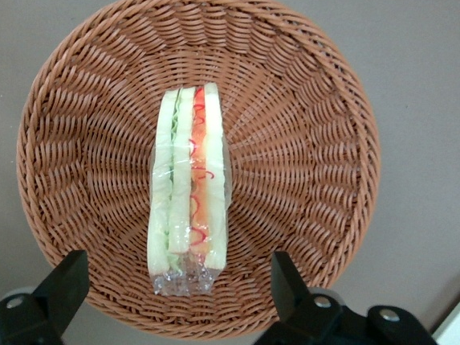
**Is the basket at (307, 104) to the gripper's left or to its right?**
right

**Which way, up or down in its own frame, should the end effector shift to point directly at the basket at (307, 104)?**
up

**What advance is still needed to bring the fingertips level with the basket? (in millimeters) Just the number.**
123

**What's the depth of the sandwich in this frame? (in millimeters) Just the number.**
203

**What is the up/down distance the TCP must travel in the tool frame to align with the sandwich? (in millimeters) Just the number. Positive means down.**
-25

